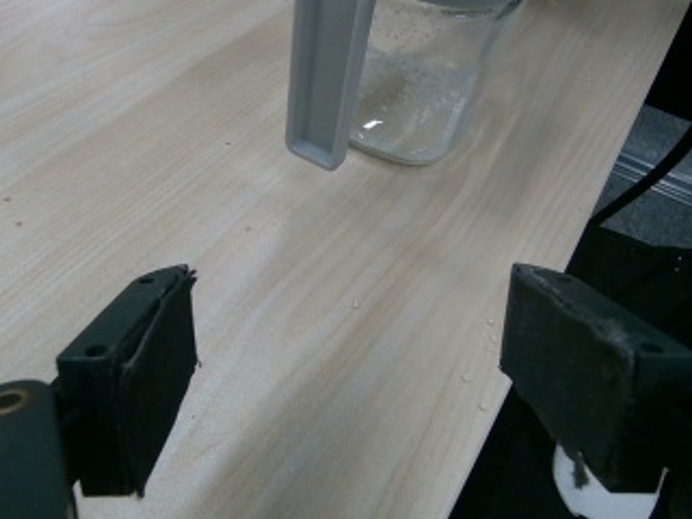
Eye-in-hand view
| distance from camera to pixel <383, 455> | 5.3 inches |
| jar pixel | <429, 87> |
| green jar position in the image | not in view |
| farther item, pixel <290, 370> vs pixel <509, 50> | pixel <509, 50> |
